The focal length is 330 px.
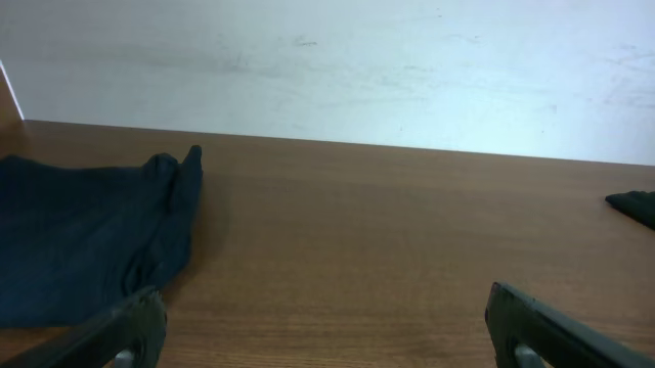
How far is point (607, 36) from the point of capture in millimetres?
537

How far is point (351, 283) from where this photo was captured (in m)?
0.33

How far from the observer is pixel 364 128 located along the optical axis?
616mm

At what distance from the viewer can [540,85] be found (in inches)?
22.65

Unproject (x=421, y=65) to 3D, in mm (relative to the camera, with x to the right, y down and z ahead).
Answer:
(156, -202, 561)

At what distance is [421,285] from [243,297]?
0.568 ft

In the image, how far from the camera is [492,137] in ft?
2.04

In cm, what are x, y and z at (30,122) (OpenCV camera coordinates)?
(-55.0, -11.5, 60.5)

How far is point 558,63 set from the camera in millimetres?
557

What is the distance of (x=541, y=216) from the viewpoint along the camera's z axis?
0.46 meters

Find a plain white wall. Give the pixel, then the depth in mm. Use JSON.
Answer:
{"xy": [358, 61], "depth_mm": 559}

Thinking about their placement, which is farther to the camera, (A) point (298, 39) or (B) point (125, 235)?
(A) point (298, 39)

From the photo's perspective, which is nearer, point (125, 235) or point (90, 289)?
point (90, 289)

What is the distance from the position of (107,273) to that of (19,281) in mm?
61

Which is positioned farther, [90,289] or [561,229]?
[561,229]

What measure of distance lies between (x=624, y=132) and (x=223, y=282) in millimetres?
744

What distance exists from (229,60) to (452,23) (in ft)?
1.22

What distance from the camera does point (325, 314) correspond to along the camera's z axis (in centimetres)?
29.4
